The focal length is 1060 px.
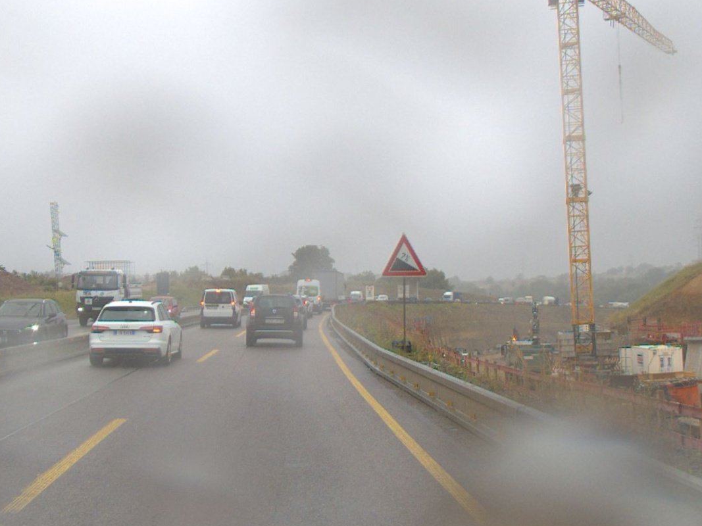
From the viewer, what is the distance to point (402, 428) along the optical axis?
12.7 metres

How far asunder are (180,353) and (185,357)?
0.13 m

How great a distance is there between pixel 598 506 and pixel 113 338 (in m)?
16.0

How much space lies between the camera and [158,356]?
891 inches

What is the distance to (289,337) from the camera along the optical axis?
33460 mm

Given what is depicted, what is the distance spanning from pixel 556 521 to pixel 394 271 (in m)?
19.7

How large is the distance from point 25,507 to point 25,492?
550mm

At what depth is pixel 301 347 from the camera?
88.4 feet

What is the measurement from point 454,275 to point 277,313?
7.46 m

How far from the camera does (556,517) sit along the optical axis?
7476 millimetres

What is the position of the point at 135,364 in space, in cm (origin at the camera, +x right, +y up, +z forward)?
(-457, -206, 2231)

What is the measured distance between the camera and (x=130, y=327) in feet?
73.2

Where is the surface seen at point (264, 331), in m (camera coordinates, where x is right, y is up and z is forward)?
(-2.66, -2.02, 32.46)

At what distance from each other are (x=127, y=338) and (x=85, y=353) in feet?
3.11

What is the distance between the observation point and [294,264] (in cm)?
2707

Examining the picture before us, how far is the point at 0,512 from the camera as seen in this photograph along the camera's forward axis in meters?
7.36

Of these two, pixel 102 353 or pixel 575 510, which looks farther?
pixel 102 353

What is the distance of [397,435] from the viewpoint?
12076mm

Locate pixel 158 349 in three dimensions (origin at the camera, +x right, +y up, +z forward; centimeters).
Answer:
(-405, -174, 2215)
